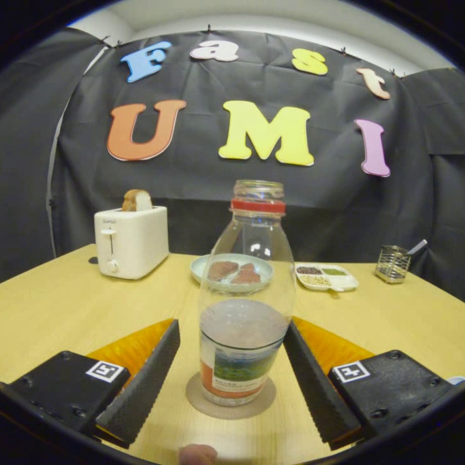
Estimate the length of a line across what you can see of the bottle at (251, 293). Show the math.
True size: about 5.3 cm
Edges: (200, 288), (293, 298)
Apparent size = sqrt((293 - 200)^2 + (298 - 288)^2) = 94 px
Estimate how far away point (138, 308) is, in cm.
31.9
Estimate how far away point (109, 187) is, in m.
0.670
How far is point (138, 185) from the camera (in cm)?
67.2
